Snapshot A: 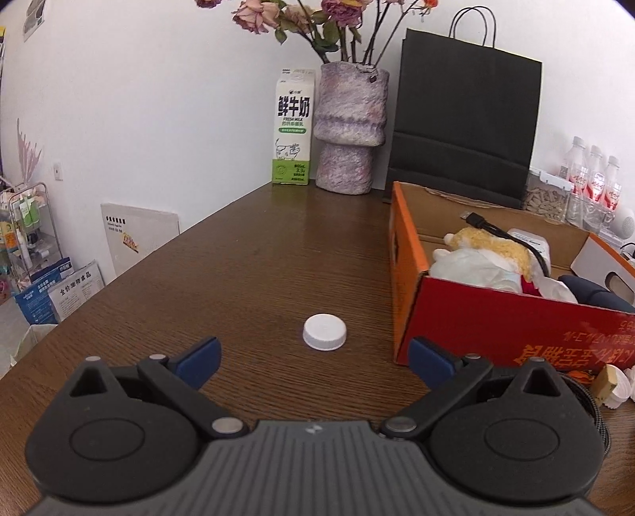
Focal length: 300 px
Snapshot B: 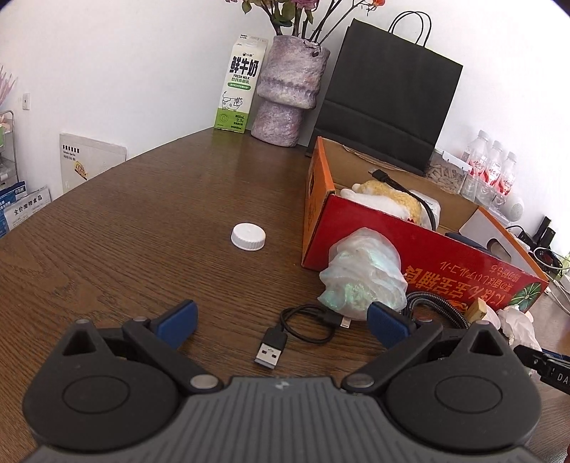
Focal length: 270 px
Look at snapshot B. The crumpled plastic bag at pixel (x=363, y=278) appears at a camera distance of 15.5 centimeters.
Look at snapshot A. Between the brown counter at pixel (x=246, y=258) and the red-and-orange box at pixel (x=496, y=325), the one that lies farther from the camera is the brown counter.
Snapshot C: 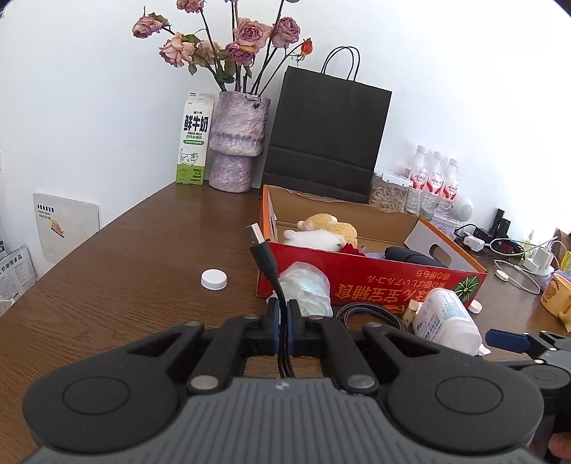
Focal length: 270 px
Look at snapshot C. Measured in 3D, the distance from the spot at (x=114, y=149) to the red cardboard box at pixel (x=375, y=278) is 83.4 centimeters.
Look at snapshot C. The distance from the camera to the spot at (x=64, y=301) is 20.4 centimeters.
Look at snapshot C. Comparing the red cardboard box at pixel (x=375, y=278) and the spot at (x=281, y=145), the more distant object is the spot at (x=281, y=145).
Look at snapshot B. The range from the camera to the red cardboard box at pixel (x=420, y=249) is 19.9 centimeters.
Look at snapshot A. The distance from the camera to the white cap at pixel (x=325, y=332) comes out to 19.9 centimeters.
